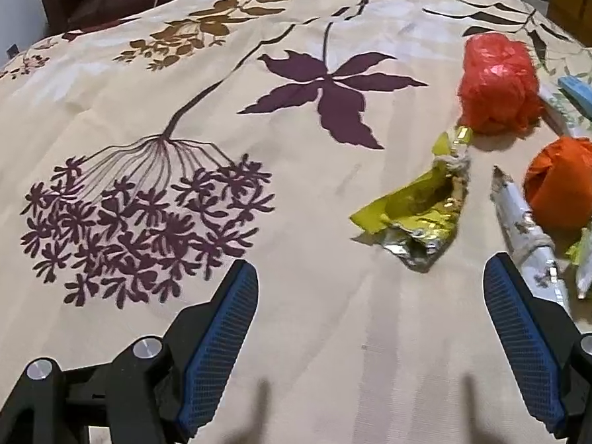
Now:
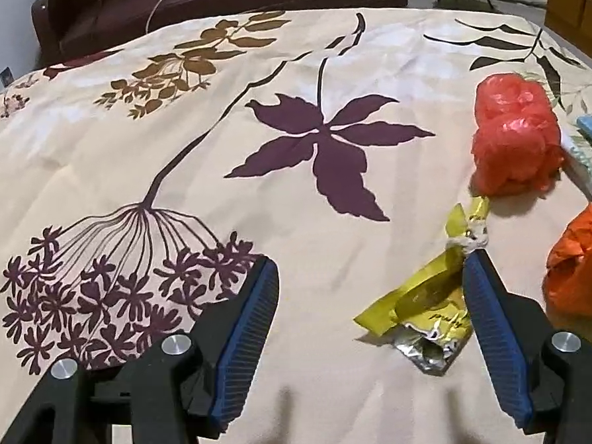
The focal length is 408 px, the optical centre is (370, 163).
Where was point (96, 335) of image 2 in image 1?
[114, 241]
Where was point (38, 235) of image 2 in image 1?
[61, 165]
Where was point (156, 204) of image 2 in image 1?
[175, 135]
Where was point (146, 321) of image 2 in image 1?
[162, 226]
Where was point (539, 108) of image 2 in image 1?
[519, 60]
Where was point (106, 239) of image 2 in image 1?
[127, 163]
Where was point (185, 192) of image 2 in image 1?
[202, 125]
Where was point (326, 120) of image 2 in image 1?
[330, 71]
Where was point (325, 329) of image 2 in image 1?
[324, 230]
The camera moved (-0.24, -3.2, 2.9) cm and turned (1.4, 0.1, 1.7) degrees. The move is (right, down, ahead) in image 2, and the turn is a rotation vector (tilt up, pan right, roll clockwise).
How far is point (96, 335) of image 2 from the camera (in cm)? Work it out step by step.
Match in image 1: (114, 241)
Lens distortion: too large to triangulate
Estimated depth ≈ 14.5 cm
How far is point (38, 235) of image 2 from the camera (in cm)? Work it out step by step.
Match in image 1: (61, 165)
Lens distortion: too large to triangulate
Estimated depth ≈ 18.6 cm
